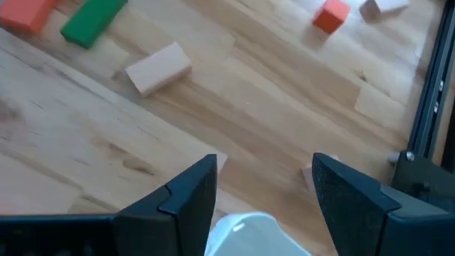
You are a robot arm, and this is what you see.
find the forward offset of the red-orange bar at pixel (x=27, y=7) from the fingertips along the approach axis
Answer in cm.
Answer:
16.1
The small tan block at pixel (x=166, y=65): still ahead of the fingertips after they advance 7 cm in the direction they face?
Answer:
yes
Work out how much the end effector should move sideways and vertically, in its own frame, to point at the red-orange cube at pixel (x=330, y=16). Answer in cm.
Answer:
right by 10.0 / up by 7.1
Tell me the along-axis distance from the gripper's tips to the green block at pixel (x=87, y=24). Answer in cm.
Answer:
16.9
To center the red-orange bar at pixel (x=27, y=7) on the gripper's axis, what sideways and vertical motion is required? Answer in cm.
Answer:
left by 22.2 / up by 7.7
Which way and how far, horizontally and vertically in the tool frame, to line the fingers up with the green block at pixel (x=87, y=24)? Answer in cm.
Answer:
left by 17.2 / up by 6.1
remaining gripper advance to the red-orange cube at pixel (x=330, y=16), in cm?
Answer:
24.3
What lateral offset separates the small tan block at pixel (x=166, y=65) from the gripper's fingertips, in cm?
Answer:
left by 9.4
